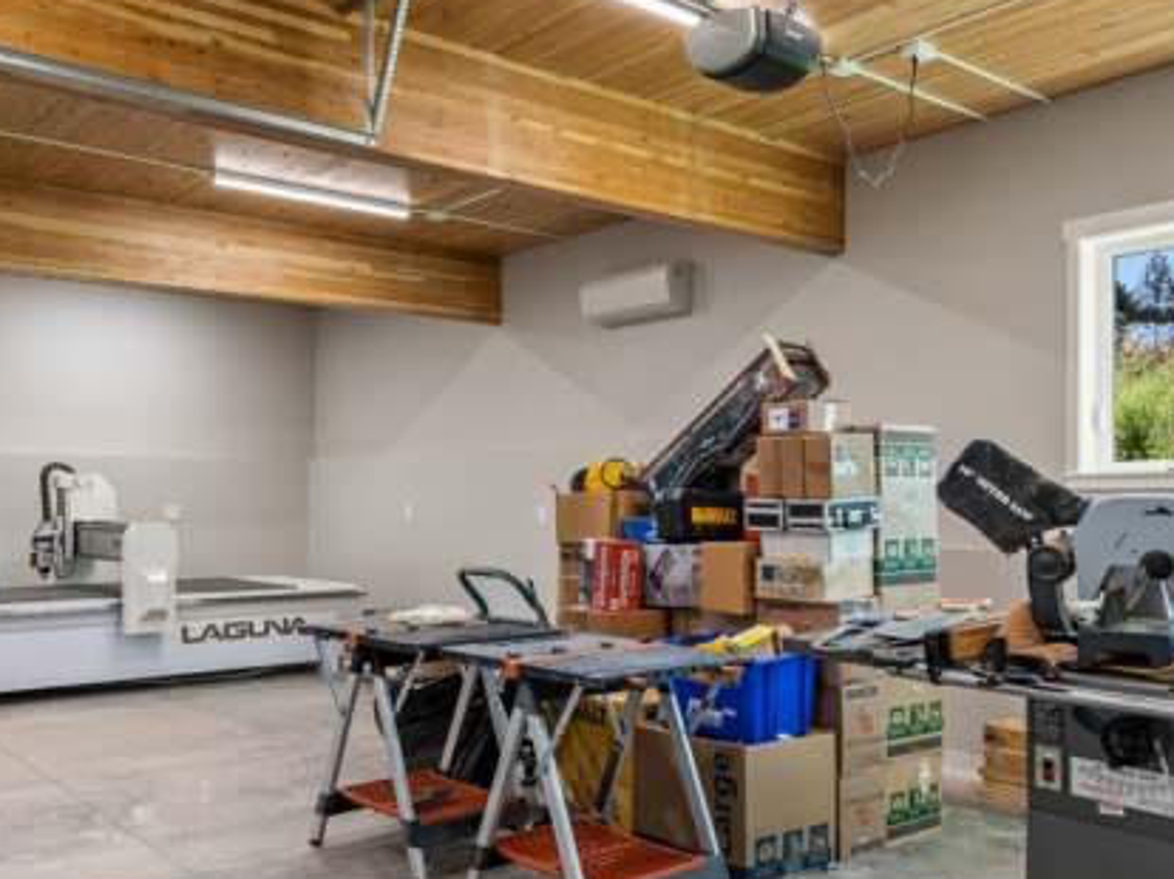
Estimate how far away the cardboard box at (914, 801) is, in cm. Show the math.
Endpoints: (913, 753), (913, 837)
Physical span ≈ 35.4 cm
Span in pixels = 837 - 753 = 84 px
Focal length ≈ 1120 px
Depth = focal length * physical span / span in pixels = 1120 * 35.4 / 84 = 472.0 cm
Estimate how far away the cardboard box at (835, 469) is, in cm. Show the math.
Endpoints: (783, 465), (875, 465)
Physical span ≈ 36.0 cm
Span in pixels = 875 - 783 = 92 px
Depth = focal length * physical span / span in pixels = 1120 * 36.0 / 92 = 438.3 cm
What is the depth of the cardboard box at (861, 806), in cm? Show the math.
Endpoints: (862, 767), (860, 855)
Physical span ≈ 34.7 cm
Span in pixels = sqrt((862 - 860)^2 + (855 - 767)^2) = 88 px
Depth = focal length * physical span / span in pixels = 1120 * 34.7 / 88 = 441.6 cm
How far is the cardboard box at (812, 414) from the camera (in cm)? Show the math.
Endpoints: (763, 417), (849, 415)
Physical span ≈ 34.2 cm
Span in pixels = sqrt((849 - 763)^2 + (417 - 415)^2) = 86 px
Depth = focal length * physical span / span in pixels = 1120 * 34.2 / 86 = 445.4 cm
